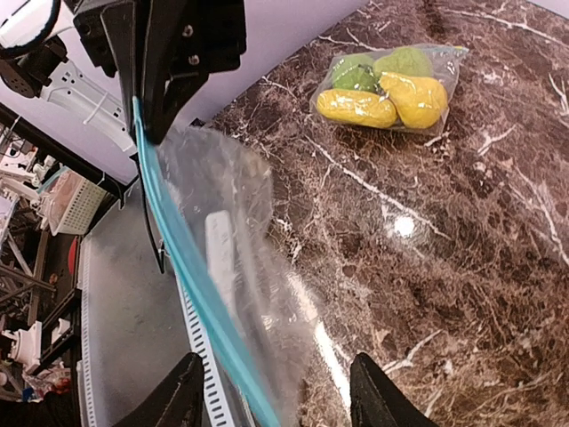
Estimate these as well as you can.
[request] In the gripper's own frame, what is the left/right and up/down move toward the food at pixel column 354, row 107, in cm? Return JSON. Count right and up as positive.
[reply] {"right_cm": 10.0, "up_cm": 5.2}
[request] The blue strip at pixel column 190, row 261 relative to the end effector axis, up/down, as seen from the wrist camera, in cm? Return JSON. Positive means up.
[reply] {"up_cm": 1.4}
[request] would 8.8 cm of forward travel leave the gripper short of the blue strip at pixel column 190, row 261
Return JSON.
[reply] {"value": false}
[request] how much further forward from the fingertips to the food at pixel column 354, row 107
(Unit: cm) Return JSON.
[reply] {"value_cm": 33.4}
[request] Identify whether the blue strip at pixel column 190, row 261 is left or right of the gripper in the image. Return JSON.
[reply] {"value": "left"}
